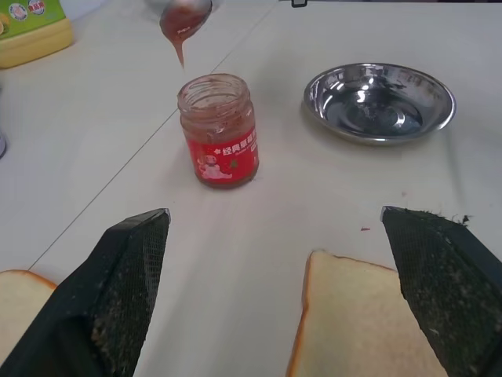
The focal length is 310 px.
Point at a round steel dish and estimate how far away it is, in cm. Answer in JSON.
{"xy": [313, 87], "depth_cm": 32.7}
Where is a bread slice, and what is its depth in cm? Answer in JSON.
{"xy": [369, 321], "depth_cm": 18.0}
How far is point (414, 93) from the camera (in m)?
0.317
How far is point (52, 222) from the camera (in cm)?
26.5
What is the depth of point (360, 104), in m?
0.328
